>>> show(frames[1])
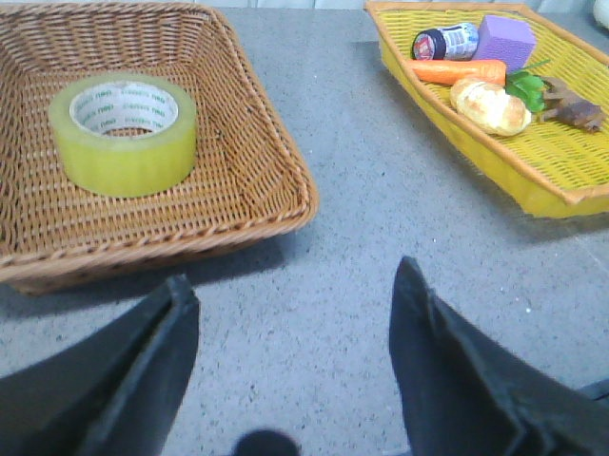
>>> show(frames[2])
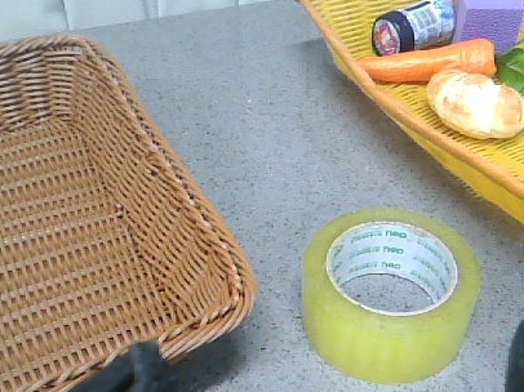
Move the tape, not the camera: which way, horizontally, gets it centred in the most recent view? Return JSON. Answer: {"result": "left"}
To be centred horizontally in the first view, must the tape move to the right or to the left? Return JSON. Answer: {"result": "right"}
